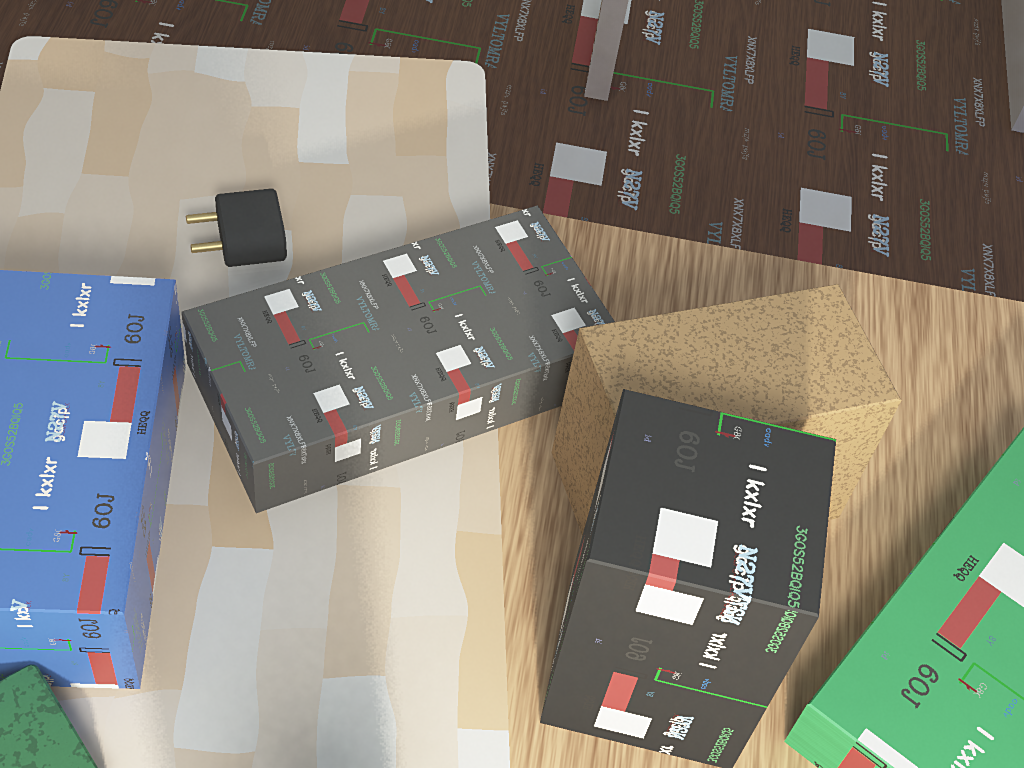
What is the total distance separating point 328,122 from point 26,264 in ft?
0.572

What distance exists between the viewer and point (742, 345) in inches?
23.80

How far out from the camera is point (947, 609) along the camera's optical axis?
1.981 ft

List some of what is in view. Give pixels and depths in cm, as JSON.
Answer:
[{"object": "box", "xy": [691, 579], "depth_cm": 49.1}]

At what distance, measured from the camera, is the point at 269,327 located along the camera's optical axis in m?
0.649

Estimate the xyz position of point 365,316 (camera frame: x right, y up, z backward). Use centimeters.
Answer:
(-6.5, 3.0, -65.8)

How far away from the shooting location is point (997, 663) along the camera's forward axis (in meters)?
0.591

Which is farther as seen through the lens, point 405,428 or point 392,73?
point 392,73

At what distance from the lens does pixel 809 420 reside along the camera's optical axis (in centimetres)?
58.8

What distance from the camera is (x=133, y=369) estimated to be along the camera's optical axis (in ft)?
1.965

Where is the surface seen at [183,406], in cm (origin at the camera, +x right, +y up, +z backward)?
(-14.7, -1.0, -66.7)

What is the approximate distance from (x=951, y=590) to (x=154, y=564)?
325mm

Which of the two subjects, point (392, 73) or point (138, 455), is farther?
point (392, 73)

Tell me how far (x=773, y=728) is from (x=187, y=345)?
0.301 m

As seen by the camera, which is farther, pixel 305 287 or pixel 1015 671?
pixel 305 287

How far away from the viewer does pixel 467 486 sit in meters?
0.658

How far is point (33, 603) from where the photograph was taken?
0.534 m

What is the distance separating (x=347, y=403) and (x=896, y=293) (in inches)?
11.70
